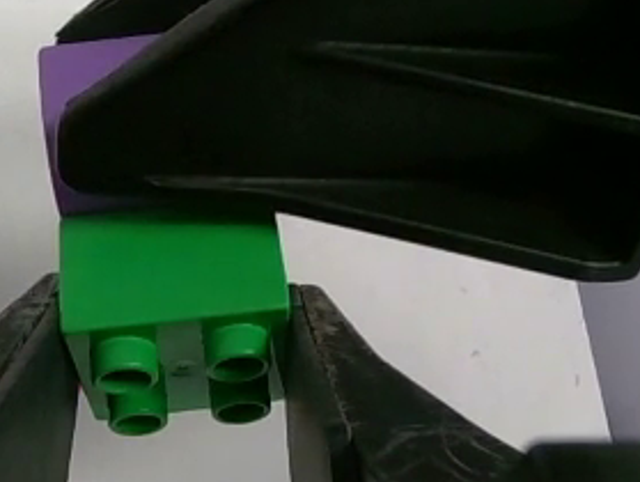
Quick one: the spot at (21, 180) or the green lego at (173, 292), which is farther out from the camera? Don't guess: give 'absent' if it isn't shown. The spot at (21, 180).
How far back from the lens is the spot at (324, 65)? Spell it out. Eleven centimetres.
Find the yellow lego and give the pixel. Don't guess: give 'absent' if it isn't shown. absent
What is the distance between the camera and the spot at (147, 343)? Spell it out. Thirteen centimetres.
